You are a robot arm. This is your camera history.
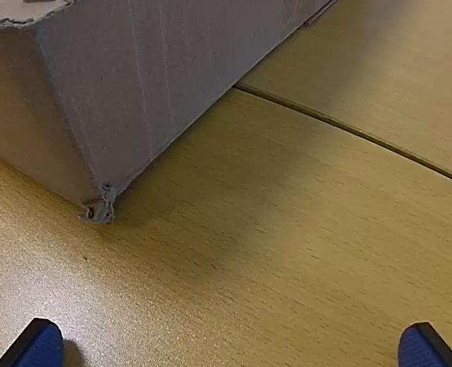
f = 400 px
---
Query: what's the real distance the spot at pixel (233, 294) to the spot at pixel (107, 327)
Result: 0.041 metres
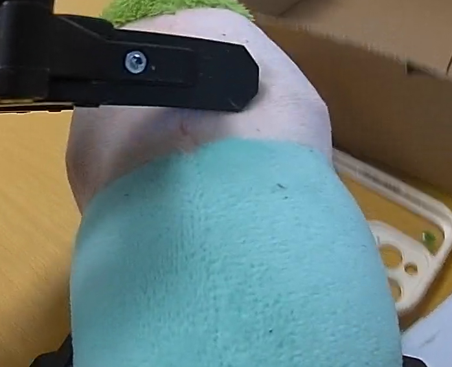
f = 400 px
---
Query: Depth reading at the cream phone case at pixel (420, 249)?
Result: 0.191 metres
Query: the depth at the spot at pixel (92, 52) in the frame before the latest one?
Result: 0.096 metres
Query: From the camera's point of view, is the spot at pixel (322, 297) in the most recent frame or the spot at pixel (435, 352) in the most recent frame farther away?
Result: the spot at pixel (435, 352) in the most recent frame
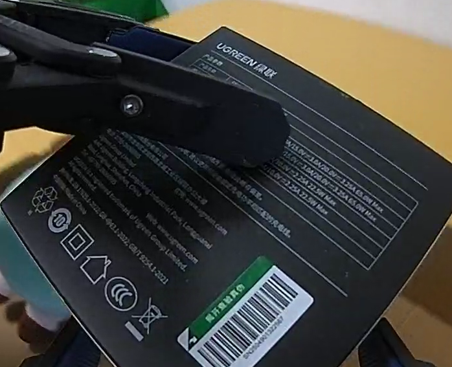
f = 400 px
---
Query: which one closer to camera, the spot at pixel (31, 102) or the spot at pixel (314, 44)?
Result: the spot at pixel (31, 102)
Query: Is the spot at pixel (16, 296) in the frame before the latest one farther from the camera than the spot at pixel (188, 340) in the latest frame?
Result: yes
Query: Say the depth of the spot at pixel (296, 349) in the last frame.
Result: 0.083 metres
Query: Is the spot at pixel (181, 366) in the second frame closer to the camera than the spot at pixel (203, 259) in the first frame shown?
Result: yes
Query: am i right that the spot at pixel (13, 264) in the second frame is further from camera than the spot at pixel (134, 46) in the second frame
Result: yes
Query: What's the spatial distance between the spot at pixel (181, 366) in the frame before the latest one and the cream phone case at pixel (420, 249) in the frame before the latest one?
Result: 0.163 metres
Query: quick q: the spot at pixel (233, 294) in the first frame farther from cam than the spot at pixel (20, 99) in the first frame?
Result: yes
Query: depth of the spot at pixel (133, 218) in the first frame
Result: 0.140 metres
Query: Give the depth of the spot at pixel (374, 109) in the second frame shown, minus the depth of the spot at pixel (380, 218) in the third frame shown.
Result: 0.109 metres
